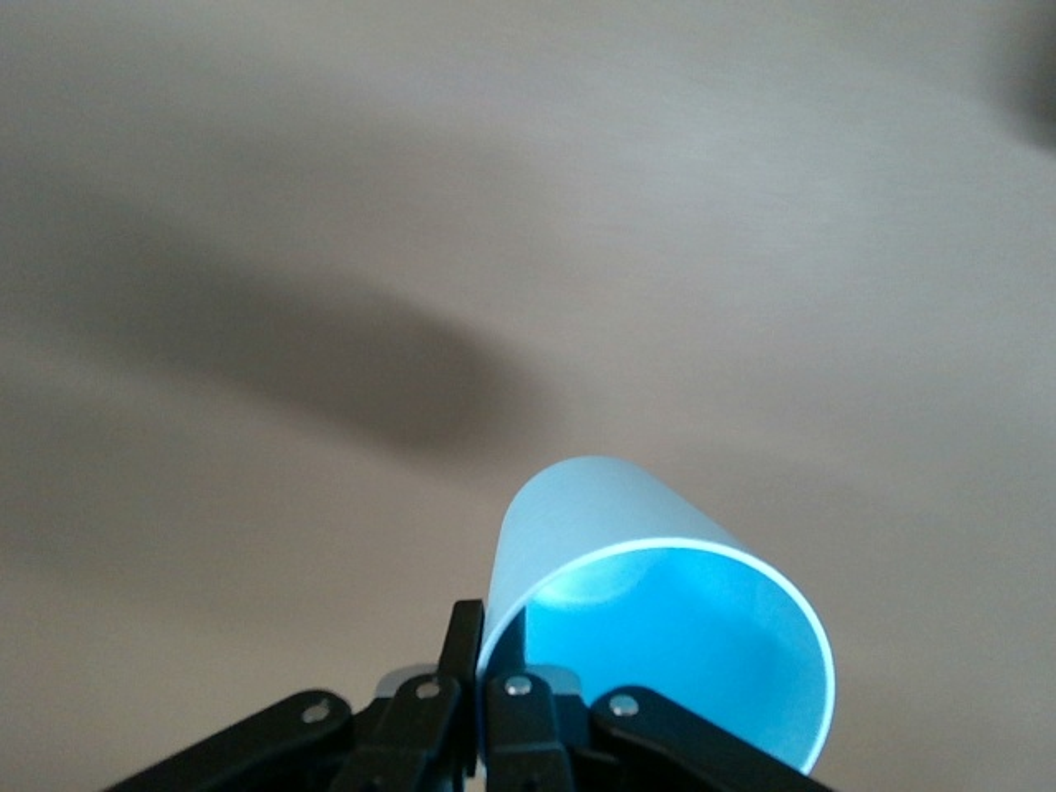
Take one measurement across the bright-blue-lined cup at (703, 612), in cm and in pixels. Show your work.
Actual size ~ 7.8 cm
Edges: (498, 551), (830, 651)
Size in the image = sqrt((830 - 498)**2 + (651 - 551)**2) = 347 px
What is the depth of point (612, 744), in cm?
10.4
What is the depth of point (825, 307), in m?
0.29
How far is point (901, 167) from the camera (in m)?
0.27
